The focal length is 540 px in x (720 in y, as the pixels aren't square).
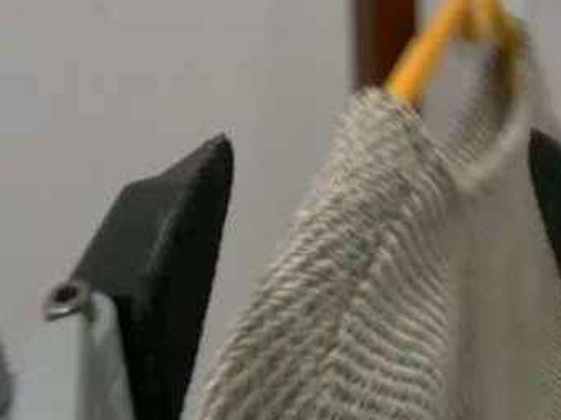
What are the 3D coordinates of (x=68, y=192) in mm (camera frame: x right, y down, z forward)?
(-181, -12, 485)

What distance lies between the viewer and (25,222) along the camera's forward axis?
0.49 metres

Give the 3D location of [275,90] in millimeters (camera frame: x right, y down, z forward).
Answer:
(-3, -80, 478)

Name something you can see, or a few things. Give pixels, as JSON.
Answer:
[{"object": "knit", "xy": [394, 339]}]

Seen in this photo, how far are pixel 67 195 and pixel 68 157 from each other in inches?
1.05

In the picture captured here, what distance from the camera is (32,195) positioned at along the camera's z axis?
484mm

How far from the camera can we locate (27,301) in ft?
1.66

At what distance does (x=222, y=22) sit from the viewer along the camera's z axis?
1.523ft

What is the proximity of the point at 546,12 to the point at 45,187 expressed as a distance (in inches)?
19.33

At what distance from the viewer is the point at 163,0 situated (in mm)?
456

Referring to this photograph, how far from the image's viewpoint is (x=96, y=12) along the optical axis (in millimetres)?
451

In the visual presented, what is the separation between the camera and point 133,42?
458mm

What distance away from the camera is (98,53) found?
457 millimetres
